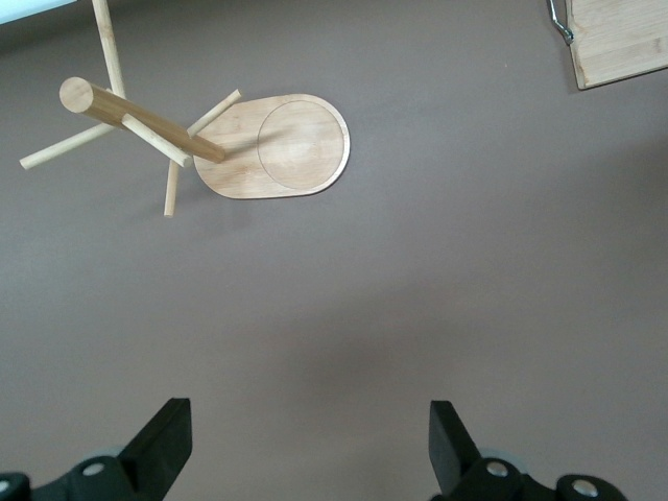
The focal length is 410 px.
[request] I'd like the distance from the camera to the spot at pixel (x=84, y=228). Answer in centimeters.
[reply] about 59 centimeters
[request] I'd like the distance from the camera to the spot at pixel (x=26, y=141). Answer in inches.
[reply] about 23 inches
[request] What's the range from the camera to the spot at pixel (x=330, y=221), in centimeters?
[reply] about 57 centimeters
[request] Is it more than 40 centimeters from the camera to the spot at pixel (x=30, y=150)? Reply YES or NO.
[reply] YES
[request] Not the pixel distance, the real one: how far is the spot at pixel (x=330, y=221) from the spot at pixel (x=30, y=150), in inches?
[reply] about 18 inches
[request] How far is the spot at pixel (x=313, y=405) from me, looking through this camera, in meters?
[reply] about 0.60 meters
